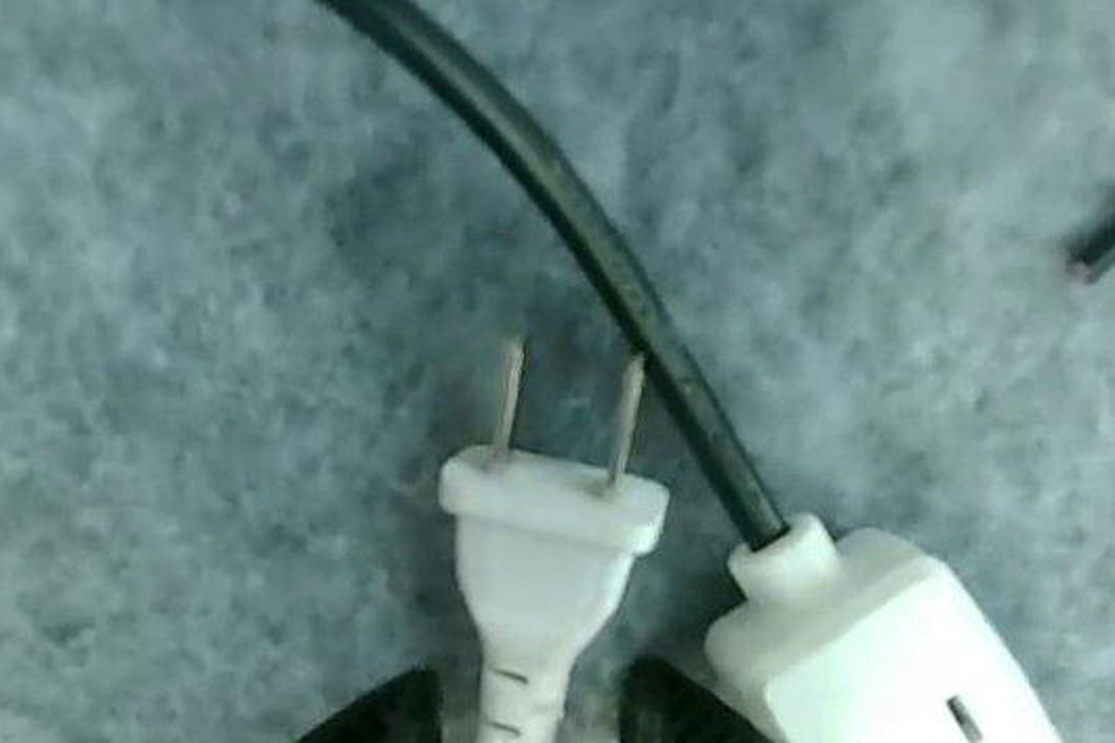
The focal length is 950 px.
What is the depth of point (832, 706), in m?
0.100
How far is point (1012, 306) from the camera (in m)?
0.109
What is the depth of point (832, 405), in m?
0.110
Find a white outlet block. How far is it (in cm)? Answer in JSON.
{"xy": [914, 720], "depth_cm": 10.1}
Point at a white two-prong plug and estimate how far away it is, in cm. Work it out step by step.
Pixel: (545, 563)
Edges: (441, 506), (621, 594)
Size in the image = √((621 − 441)² + (594 − 506)²) = 200 px
Actual size ≈ 2.1 cm
Distance from the camera = focal length × actual size ÷ size in the image = 950 × 2.1 ÷ 200 = 10.0 cm
